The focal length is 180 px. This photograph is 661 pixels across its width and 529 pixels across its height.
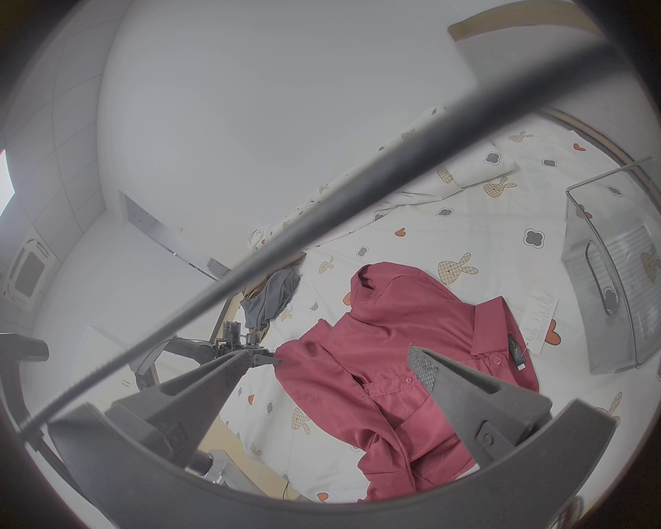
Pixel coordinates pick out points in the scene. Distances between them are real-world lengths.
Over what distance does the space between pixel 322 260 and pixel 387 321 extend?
0.46 metres

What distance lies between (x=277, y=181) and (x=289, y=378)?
3.984 feet

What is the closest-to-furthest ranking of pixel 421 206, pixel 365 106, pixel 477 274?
pixel 477 274 → pixel 421 206 → pixel 365 106

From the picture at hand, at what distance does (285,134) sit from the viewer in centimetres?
91.9

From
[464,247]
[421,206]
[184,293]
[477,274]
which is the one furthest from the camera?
[184,293]

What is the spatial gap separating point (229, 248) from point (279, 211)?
990mm

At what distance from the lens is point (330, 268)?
66.8 cm

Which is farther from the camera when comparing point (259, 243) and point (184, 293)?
point (184, 293)

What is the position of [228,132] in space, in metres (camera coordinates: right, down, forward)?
(-0.677, -0.872, 0.916)

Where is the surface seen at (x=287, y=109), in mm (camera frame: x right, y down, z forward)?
(-241, -875, 800)

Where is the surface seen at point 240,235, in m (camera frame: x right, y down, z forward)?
(-0.925, -0.300, 1.714)

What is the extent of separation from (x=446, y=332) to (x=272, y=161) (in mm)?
1283

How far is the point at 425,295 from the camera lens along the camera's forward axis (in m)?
0.29

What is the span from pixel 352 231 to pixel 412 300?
17.80 inches

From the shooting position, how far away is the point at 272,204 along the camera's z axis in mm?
1351

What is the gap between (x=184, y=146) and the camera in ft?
3.21

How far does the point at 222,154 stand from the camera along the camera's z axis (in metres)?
1.04

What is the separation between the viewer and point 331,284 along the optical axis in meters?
0.61

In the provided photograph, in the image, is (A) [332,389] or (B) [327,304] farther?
(B) [327,304]

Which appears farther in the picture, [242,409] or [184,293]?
[184,293]

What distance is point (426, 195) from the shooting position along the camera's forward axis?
470 mm

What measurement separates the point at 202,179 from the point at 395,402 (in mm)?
1809

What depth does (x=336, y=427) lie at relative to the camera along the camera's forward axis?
0.27 m
